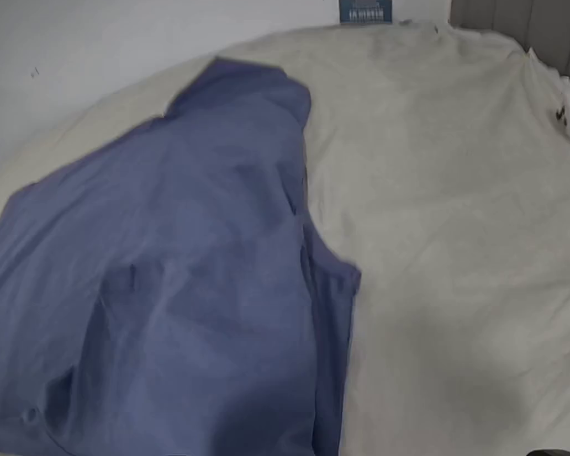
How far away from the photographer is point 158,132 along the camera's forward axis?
45.4 centimetres

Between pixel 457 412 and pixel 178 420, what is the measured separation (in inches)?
6.24

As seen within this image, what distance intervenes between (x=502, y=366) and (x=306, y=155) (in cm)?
25.5

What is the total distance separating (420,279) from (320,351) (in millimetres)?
83

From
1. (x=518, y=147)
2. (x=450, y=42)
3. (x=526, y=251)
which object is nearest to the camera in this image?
(x=526, y=251)

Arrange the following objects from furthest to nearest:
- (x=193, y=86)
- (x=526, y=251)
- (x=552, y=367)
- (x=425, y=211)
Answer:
(x=193, y=86) → (x=425, y=211) → (x=526, y=251) → (x=552, y=367)

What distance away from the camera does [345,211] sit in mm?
250

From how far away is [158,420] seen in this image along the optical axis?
0.512 feet

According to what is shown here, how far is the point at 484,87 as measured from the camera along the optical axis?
36.9 cm

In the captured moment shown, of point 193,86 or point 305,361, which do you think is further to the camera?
point 193,86

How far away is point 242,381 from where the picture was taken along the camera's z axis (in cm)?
15.7

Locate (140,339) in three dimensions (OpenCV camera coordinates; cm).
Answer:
(-10.6, 7.1, 20.3)

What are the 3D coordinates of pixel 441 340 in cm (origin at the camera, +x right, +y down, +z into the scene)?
(9.0, 6.4, 15.8)

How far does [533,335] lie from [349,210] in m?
0.166

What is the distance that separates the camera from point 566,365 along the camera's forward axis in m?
0.120

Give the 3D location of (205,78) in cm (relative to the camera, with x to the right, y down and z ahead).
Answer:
(-13.2, -23.6, 46.4)

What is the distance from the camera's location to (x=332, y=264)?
0.689ft

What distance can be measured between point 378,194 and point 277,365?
0.536 ft

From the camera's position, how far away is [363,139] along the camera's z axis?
31.6 centimetres

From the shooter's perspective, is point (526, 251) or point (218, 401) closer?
point (218, 401)

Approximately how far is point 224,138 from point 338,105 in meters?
0.143

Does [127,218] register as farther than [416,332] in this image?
Yes

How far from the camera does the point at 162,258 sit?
0.255 m
